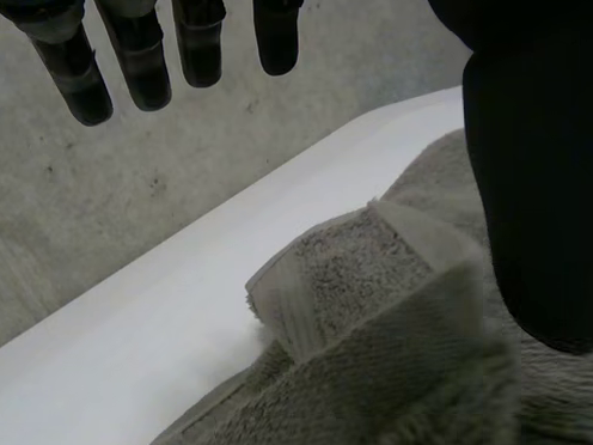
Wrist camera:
depth reading for the spot at (x=6, y=335) = 21.3 inches
depth to the spot at (x=344, y=29) = 35.2 inches
more distant: the spot at (x=257, y=164) or the spot at (x=74, y=200) = The spot at (x=257, y=164)
camera-to-spot at (x=126, y=212) distance = 25.0 inches
depth of the spot at (x=372, y=37) = 37.0 inches
distance from camera to the spot at (x=56, y=285) = 22.8 inches
Euclidean distance the spot at (x=372, y=37) to the spot at (x=257, y=164) = 15.1 inches
